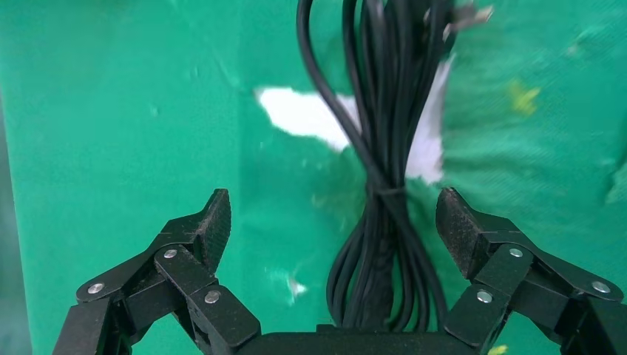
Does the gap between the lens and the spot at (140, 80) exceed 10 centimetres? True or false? True
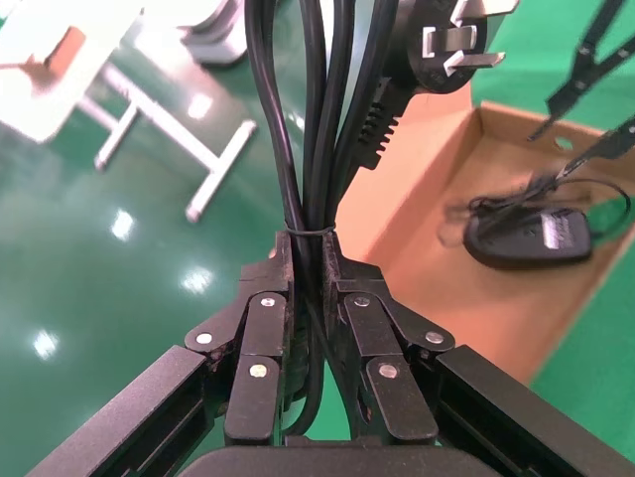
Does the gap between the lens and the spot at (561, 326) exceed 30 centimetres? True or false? True
